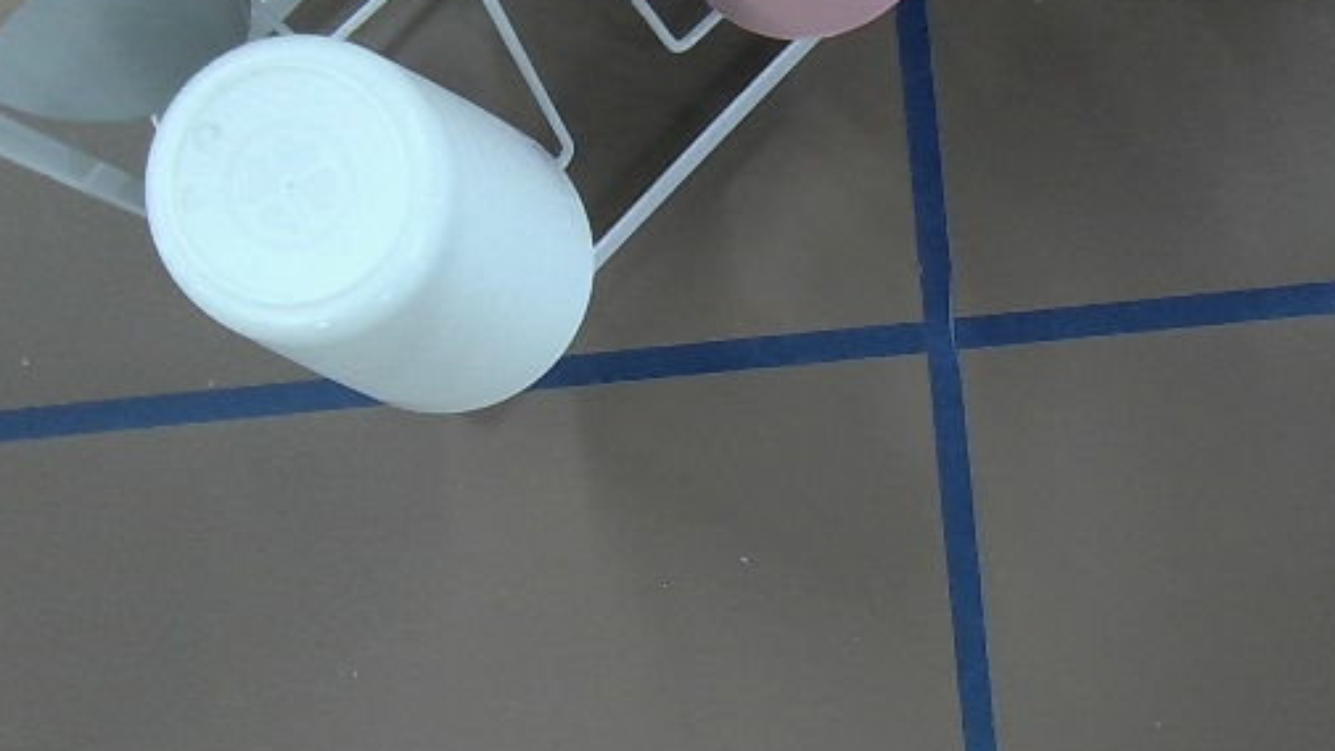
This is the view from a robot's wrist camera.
is the white cup seen at (342, 210) thinner than 8 centimetres across
Answer: Yes.
